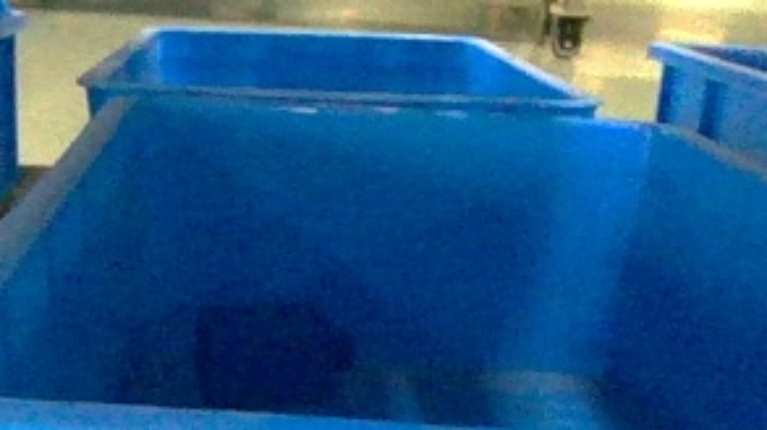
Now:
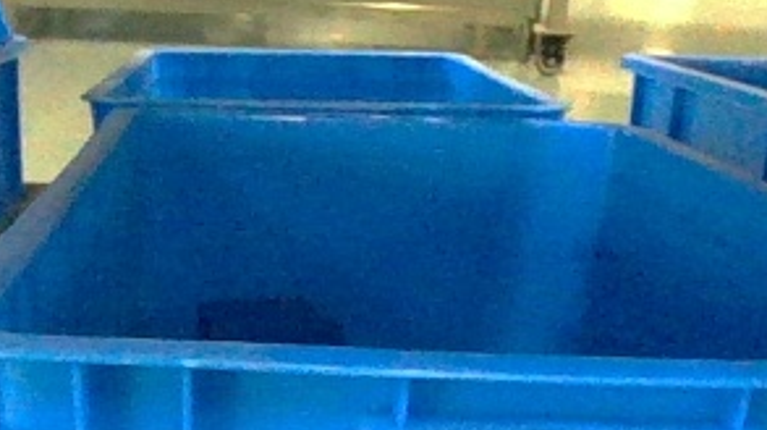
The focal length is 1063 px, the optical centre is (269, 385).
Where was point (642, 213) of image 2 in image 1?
[681, 223]
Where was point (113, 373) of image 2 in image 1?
out of view
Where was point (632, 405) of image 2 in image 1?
out of view
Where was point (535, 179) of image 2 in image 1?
[563, 182]
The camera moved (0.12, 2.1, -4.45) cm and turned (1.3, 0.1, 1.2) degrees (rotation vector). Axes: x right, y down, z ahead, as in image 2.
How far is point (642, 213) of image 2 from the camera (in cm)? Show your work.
Same point in image 1: (681, 223)
Lens distortion: small
Without the rotation = (681, 223) rotated by (-1.3, -0.1, -1.2) degrees = (674, 239)
Parallax in x = 674 - 642 = 32 px
Pixels from centre = 674 - 269 = 405 px
Depth = (focal length · move right - pixels from centre · move ahead) / parallax = (1063 · 0.12 - 405 · (-4.45)) / 32 = (127.56 - (-1802.25)) / 32 = 1929.81 / 32 = 60.3 cm
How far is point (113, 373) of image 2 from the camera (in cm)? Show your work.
Same point in image 1: out of view, so can't triangulate
Depth ≈ 25.7 cm
